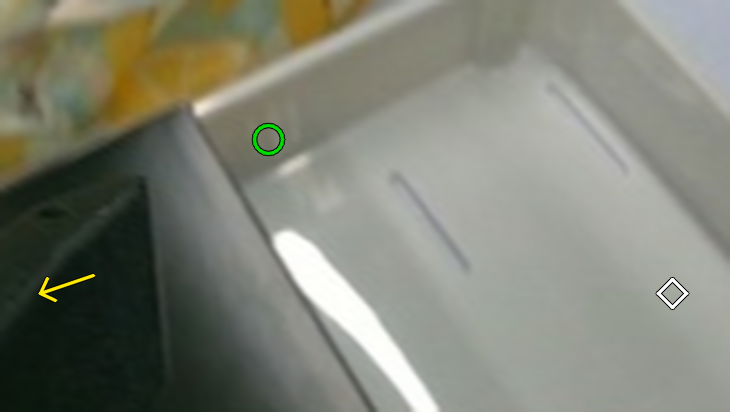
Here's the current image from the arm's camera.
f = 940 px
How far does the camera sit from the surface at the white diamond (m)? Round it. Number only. 0.24
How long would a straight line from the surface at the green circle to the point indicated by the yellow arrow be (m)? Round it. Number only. 0.17
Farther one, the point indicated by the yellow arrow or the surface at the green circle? surface at the green circle
